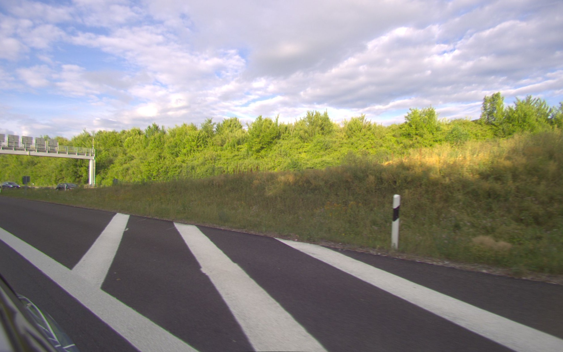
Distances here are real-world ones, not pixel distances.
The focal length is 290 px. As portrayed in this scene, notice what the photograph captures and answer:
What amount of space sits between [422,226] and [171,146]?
200 feet

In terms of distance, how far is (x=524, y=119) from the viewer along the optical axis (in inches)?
1573

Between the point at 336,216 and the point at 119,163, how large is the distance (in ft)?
205

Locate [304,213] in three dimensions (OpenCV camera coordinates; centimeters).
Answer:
(82, 112, 869)

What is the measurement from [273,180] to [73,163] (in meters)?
67.4

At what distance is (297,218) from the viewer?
930 cm

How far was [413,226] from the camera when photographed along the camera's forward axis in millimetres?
6782

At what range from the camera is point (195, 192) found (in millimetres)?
15423

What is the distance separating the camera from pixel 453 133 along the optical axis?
139 ft

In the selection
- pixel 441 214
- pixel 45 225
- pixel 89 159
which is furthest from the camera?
pixel 89 159

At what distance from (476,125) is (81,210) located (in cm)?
5339

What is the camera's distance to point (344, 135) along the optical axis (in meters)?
50.6

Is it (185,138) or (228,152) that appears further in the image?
(185,138)

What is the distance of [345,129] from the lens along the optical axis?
53.1 m

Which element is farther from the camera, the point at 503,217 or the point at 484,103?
the point at 484,103

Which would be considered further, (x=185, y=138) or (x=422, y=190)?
(x=185, y=138)

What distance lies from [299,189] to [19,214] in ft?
38.5

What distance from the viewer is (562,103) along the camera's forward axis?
4005cm

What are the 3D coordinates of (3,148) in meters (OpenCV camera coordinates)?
(-43.68, -4.04, 46.68)

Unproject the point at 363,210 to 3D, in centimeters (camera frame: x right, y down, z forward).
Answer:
(255, 102, 869)

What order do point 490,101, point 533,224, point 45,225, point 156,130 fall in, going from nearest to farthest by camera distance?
point 533,224 < point 45,225 < point 490,101 < point 156,130

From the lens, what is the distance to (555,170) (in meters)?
7.01

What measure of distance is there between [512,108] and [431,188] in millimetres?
44807
